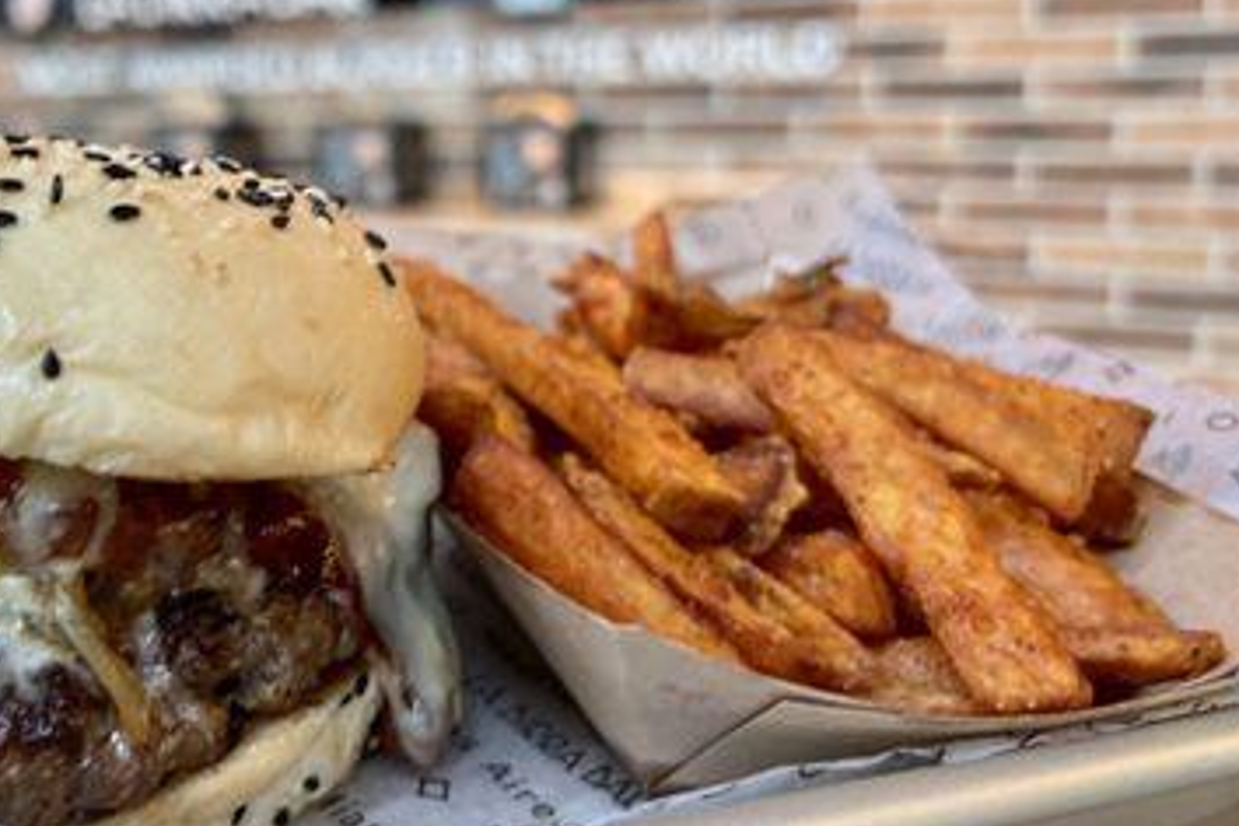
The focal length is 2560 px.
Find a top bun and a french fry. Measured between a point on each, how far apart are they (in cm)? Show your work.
Top bun: pixel (54, 313), depth ≈ 35.2 cm
French fry: pixel (915, 526), depth ≈ 37.7 cm
Gap in the image plane ≈ 12.8 cm
Depth gap = 37.7 - 35.2 = 2.5 cm
Straight-line distance = sqrt(gap in the image plane^2 + depth gap^2) = sqrt(12.8^2 + 2.5^2) = 13.0 cm
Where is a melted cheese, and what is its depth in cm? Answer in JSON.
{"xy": [400, 586], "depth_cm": 38.7}
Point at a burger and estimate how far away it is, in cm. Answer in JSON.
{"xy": [47, 502], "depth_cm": 36.2}
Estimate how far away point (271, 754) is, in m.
0.364
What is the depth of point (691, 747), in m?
0.355
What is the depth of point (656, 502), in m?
0.384
